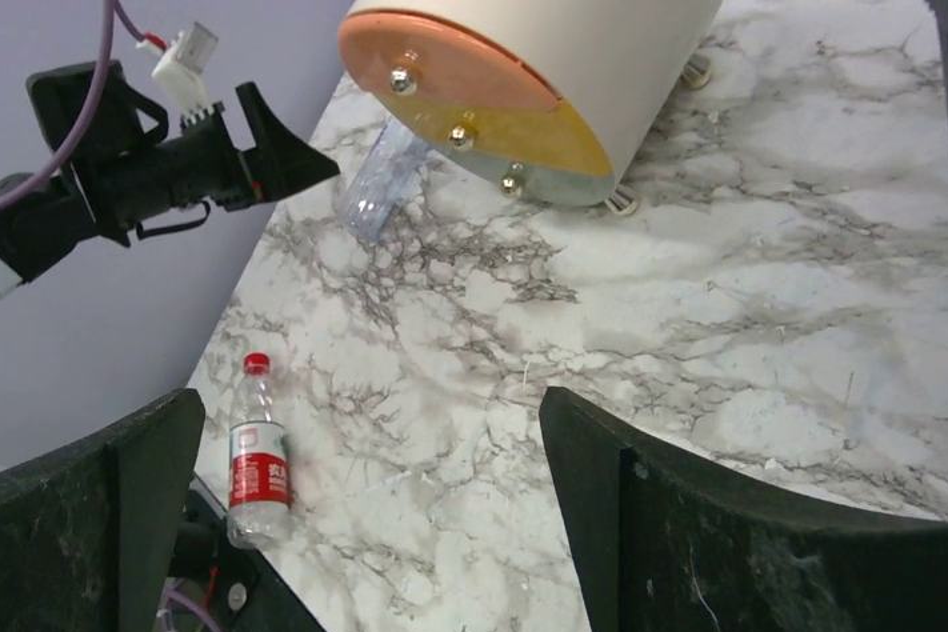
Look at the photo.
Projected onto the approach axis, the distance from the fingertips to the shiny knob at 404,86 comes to 30.4 centimetres.
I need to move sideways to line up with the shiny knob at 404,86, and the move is 1.7 centimetres to the right.
